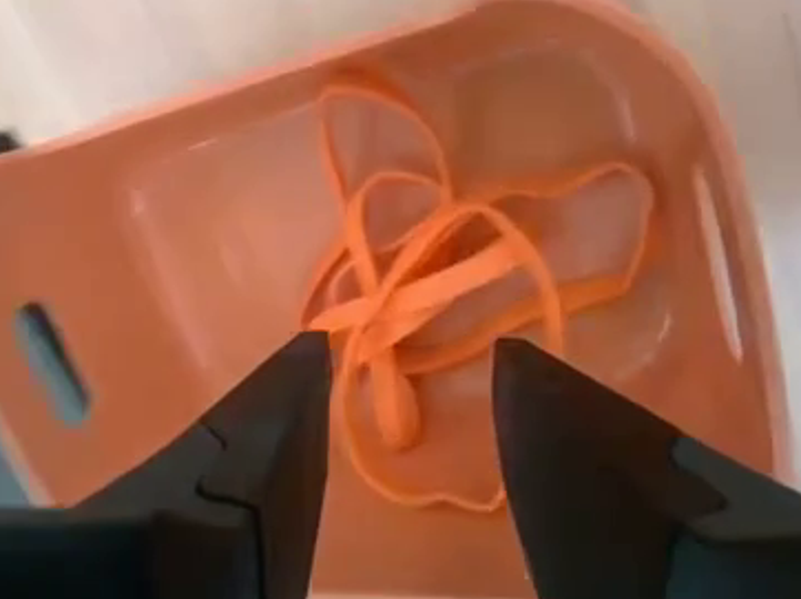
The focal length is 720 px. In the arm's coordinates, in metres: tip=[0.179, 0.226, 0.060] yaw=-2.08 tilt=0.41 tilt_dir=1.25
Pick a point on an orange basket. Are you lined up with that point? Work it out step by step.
Orange basket: at (195, 257)
Going straight down, the gripper lands at: (490, 241)
Gap right in the picture ≈ -0.083 m
Gap up in the picture ≈ -0.024 m
Picture right, in the arm's axes = (cos(yaw), sin(yaw)) = (cos(-2.08), sin(-2.08)) = (-0.487, -0.873)
Picture up, in the arm's axes = (-sin(yaw), cos(yaw)) = (0.873, -0.487)
Move = gap right × picture right + gap up × picture up = -0.083 × (-0.487, -0.873) + (-0.024) × (0.873, -0.487) = (0.019, 0.084) m
Goal = tip + move = (0.179, 0.226) + (0.019, 0.084) = (0.198, 0.310) m
Distance to move = √(0.019² + 0.084²) = 0.086 m
Lined up (within 0.02 m)? 0.086 ≥ 0.02, so no
